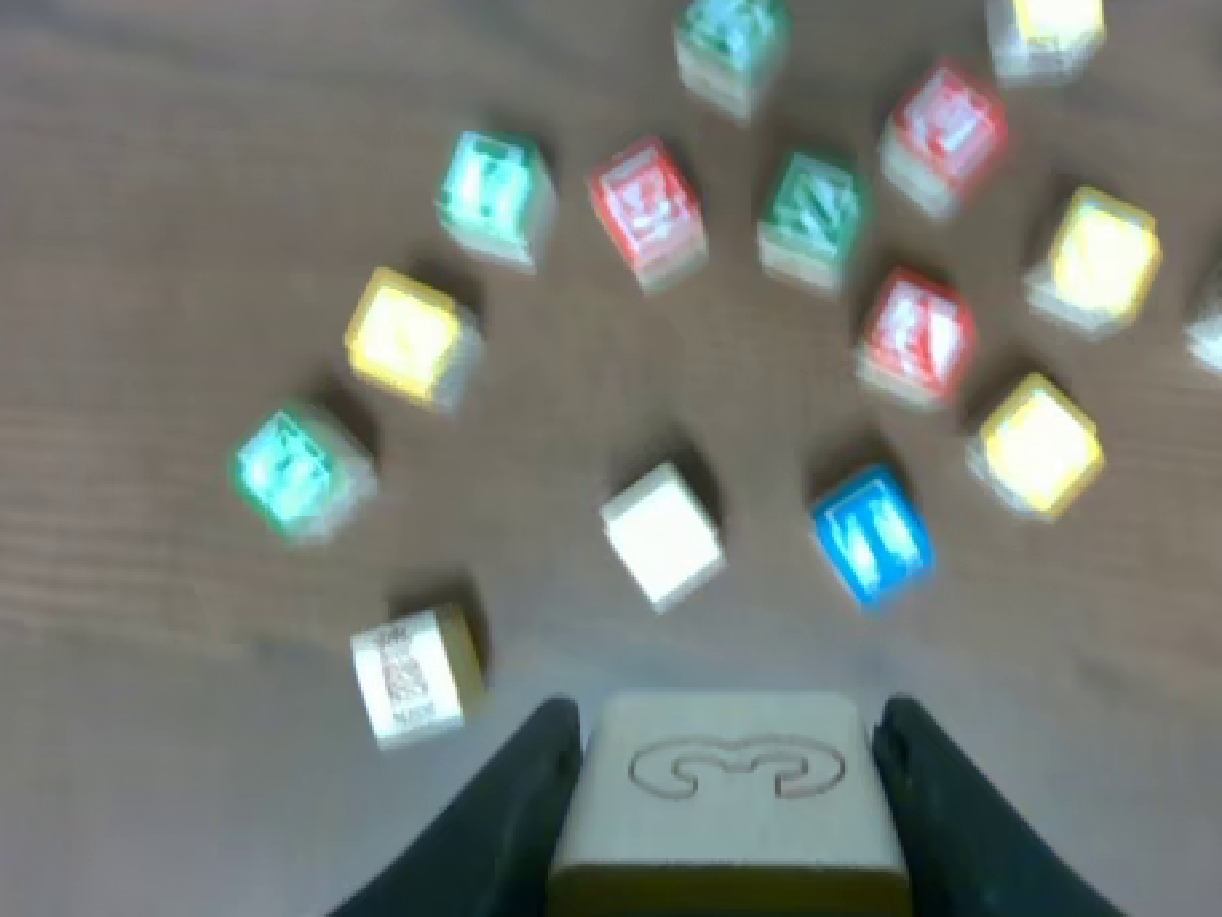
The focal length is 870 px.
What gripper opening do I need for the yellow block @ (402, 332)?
About 0.036 metres
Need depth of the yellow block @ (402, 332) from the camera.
About 0.295 metres
